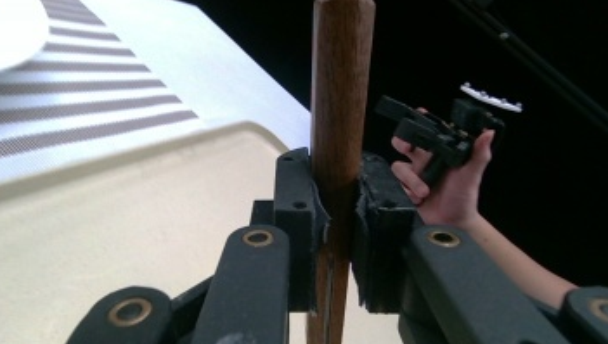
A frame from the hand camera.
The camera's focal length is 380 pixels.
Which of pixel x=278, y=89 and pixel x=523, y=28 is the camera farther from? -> pixel x=523, y=28
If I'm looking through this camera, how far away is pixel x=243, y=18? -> about 126.1 cm
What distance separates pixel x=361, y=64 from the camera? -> about 8.5 cm
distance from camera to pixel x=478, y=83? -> about 115.1 cm
